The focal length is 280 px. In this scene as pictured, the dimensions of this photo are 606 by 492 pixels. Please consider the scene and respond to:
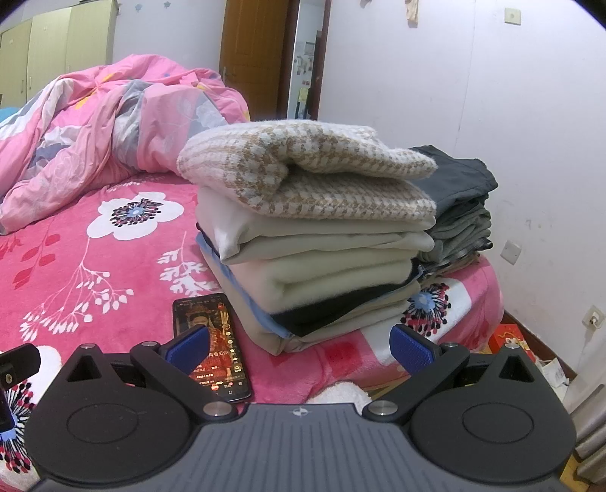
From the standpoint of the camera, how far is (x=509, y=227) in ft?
3.142

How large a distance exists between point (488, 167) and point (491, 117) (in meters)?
0.227

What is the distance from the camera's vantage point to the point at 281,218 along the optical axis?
0.701 ft

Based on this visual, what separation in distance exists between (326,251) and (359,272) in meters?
0.053

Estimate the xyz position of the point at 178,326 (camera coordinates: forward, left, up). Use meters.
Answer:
(0.302, 0.144, -0.078)

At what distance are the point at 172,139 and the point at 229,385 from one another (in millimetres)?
650

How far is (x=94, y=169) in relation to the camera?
0.594 meters

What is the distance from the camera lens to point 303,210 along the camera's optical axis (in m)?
0.208

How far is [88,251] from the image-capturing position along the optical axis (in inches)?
16.52

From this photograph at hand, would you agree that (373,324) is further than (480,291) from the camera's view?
No

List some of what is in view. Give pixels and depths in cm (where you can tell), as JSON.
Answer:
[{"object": "beige houndstooth knit", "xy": [311, 166], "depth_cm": 20.7}, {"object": "lit phone", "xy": [215, 340]}]

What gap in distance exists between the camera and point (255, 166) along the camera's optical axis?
7.01 inches

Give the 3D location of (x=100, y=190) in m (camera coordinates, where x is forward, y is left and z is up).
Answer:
(0.626, 0.563, 0.193)

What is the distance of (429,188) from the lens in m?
0.369

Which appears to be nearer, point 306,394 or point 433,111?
point 306,394

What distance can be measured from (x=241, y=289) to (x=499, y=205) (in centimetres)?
117.7

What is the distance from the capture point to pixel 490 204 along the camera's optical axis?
1.021 meters

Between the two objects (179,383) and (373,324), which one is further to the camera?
(373,324)
